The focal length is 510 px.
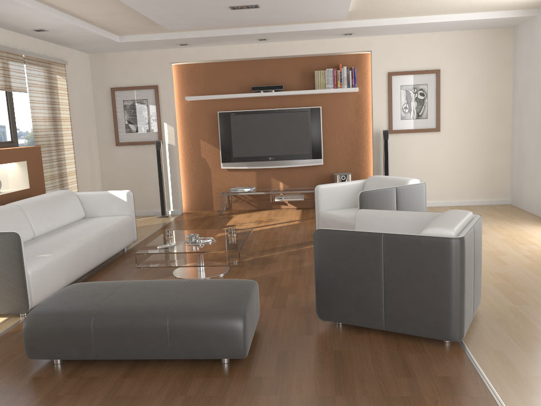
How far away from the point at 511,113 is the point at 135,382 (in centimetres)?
654

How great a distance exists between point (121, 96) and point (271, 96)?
7.48 feet

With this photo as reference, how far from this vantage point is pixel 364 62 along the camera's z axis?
24.7 feet

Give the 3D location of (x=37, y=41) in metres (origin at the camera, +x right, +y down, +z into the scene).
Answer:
(-2.89, -1.99, 6.26)

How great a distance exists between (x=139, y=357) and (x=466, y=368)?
1.77 metres

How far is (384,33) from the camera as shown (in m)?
7.10

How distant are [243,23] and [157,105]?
2341mm

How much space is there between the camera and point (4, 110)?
5.97 meters

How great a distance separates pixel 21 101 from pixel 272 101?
3462 mm

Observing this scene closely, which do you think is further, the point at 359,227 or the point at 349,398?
the point at 359,227

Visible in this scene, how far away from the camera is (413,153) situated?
293 inches

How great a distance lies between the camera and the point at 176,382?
2689 mm

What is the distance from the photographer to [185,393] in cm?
258

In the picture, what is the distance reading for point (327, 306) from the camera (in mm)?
3262

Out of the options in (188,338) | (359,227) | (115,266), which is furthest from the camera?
(115,266)

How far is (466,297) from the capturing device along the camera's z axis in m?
2.90

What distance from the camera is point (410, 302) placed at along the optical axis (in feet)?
9.75

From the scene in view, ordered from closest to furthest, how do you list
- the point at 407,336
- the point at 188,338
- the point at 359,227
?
the point at 188,338
the point at 407,336
the point at 359,227

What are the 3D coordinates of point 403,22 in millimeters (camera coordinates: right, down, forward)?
(1702, -2302, 6413)

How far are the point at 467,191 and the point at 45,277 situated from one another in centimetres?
589

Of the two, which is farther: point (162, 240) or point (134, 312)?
point (162, 240)

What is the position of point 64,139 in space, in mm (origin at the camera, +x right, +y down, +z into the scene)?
(-2774, -847, 6810)

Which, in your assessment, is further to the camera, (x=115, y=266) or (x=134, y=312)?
(x=115, y=266)
